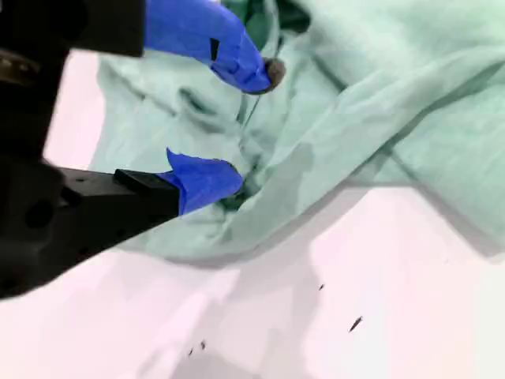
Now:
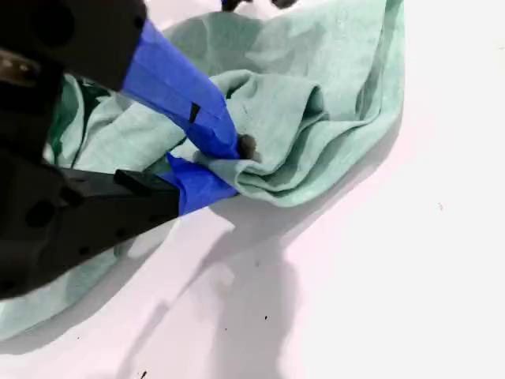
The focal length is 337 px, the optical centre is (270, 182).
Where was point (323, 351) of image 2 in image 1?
[480, 284]
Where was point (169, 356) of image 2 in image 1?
[311, 261]
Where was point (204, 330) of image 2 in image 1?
[348, 246]
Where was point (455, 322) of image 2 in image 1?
out of view
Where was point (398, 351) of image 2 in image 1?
out of view
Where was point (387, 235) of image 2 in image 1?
out of view
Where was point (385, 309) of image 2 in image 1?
out of view
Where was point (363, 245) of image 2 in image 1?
out of view
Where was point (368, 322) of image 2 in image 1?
out of view
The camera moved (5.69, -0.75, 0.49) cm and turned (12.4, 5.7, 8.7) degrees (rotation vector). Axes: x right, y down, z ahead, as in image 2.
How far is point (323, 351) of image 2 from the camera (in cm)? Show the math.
In image 1: (480, 284)
Lens distortion: too large to triangulate
Depth ≈ 12.7 cm
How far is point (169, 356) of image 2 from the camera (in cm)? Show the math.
In image 1: (311, 261)
Lens distortion: too large to triangulate
Depth ≈ 15.0 cm
